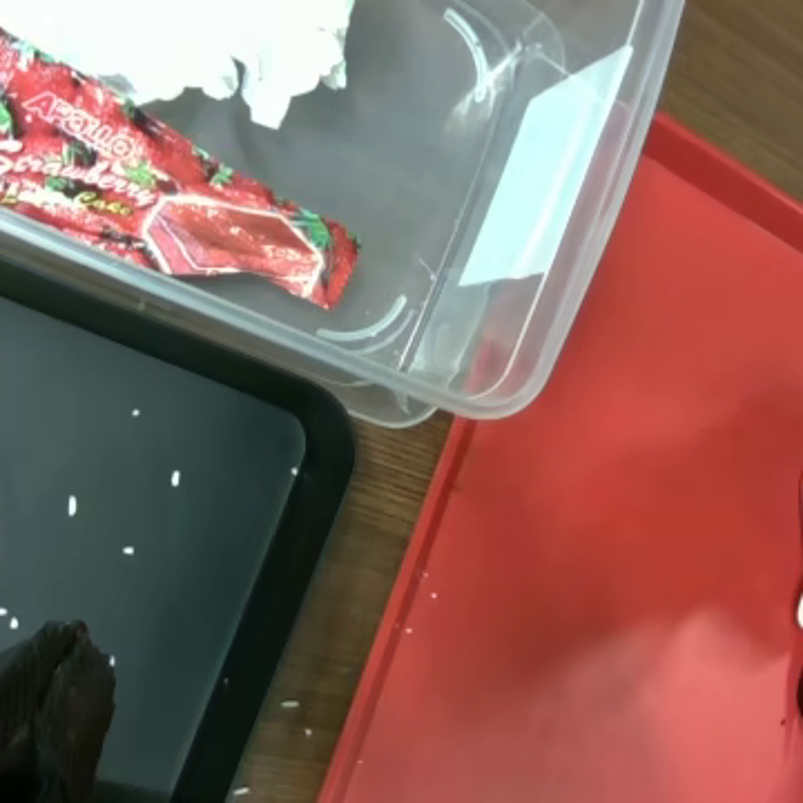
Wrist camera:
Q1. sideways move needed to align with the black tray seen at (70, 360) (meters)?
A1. Maybe 0.132 meters left.

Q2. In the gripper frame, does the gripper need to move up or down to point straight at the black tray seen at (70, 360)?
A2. You'd move down.

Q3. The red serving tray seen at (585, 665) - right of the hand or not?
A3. Yep.

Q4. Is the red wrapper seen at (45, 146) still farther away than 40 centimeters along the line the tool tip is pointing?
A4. Nope.

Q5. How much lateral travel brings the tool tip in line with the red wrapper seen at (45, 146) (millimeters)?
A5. 134 millimeters left, approximately.

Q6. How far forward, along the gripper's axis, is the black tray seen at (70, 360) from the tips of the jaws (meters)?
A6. Around 0.157 meters to go.

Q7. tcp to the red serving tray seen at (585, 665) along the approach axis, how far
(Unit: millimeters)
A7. Approximately 172 millimeters.

